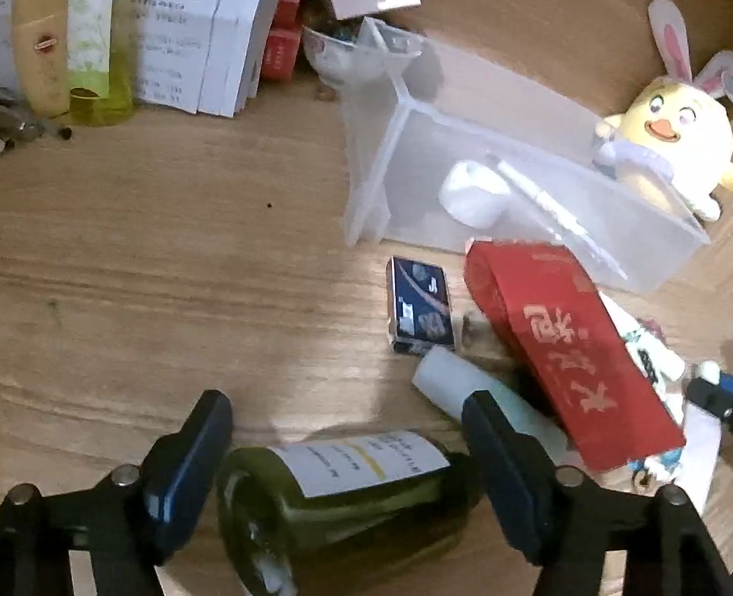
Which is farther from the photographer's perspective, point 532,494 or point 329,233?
point 329,233

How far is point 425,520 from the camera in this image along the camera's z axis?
0.09 meters

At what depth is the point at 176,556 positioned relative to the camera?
87 mm

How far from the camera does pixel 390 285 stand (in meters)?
0.17

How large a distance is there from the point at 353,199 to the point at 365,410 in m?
0.10

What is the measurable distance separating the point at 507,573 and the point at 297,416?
9.8 centimetres

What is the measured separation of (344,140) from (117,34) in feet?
0.56

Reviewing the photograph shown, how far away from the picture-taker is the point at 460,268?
8.09 inches

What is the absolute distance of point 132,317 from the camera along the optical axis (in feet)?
0.43

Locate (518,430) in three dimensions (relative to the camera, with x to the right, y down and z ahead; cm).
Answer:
(5.8, 5.0, 13.6)

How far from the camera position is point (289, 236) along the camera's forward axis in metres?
0.18

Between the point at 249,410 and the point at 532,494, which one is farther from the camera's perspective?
the point at 249,410

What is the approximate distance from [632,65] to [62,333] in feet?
1.97

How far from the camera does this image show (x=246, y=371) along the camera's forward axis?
0.13 m

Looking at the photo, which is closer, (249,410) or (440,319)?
(249,410)

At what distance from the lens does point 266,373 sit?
136 millimetres

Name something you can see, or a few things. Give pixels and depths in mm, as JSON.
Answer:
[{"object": "desk", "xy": [92, 298], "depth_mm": 129}]

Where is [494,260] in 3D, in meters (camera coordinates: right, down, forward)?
(0.058, -0.017, 0.171)
